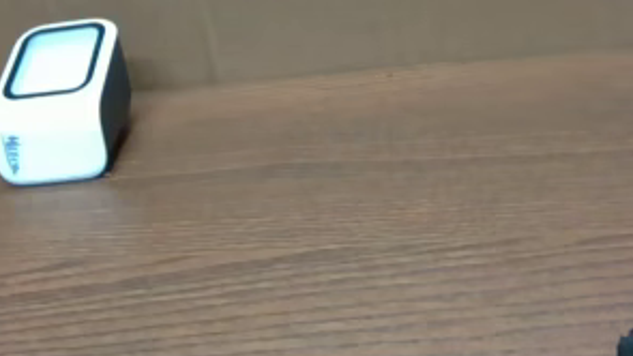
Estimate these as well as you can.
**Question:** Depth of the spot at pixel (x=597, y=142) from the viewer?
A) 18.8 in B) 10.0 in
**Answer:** A) 18.8 in

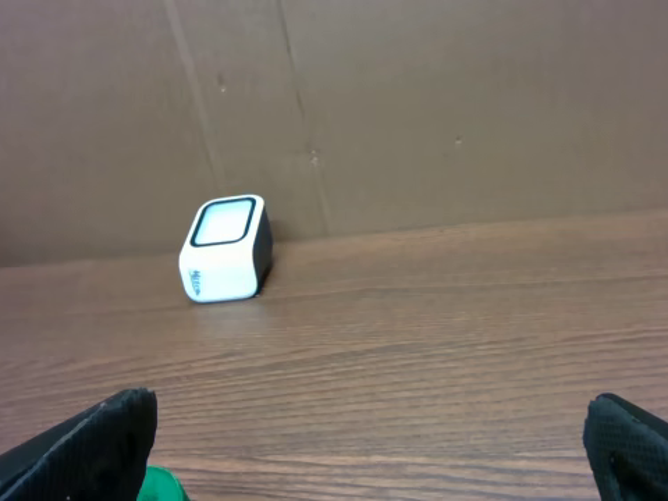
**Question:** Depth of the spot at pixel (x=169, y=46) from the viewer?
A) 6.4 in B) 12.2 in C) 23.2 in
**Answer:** C) 23.2 in

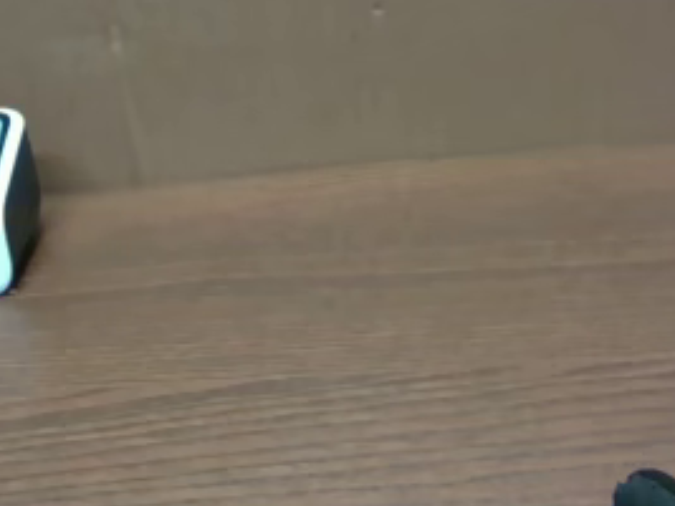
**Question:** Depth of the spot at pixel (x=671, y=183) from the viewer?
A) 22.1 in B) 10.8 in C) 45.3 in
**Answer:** A) 22.1 in

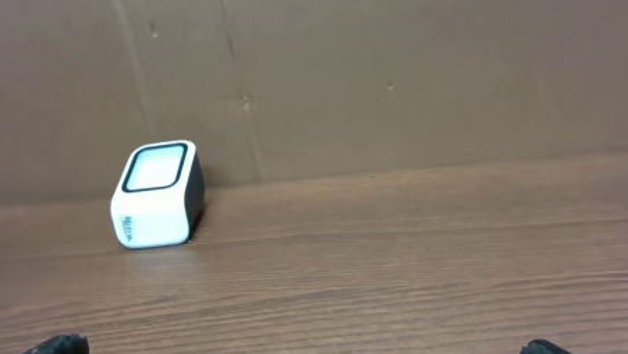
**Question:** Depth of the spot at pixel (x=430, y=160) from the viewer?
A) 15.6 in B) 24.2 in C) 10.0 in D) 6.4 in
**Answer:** B) 24.2 in

